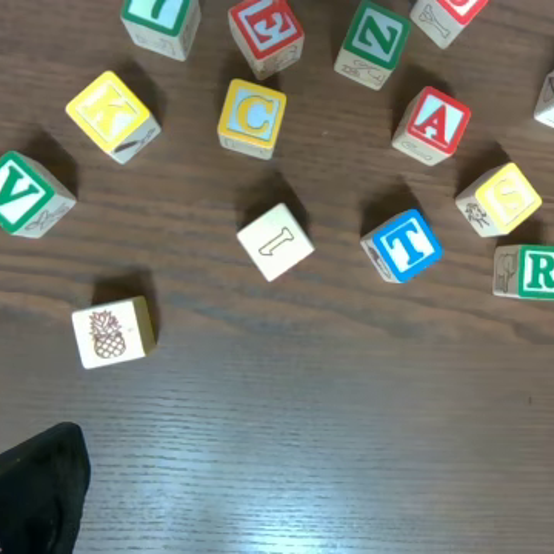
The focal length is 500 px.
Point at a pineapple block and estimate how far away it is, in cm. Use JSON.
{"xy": [114, 331], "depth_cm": 24.8}
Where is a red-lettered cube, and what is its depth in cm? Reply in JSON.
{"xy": [433, 125], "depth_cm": 26.9}
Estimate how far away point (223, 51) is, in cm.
28.3
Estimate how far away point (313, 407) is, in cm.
29.4
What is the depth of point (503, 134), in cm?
30.7
